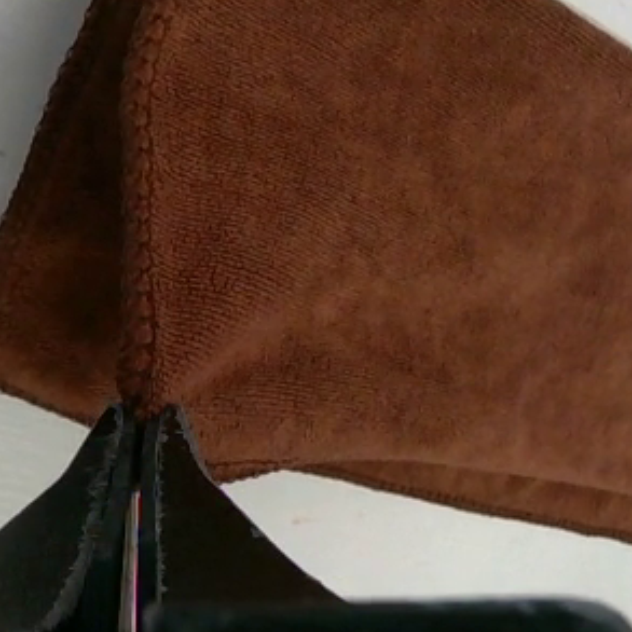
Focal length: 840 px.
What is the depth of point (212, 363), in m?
0.20
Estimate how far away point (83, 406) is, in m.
0.23
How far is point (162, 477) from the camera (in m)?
0.10
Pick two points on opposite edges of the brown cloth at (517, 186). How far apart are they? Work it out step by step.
Physical size ≈ 15.3 cm
Edge pixels: (400, 491), (582, 21)
Size in pixels = √((582 − 400)² + (491 − 21)²) = 504 px
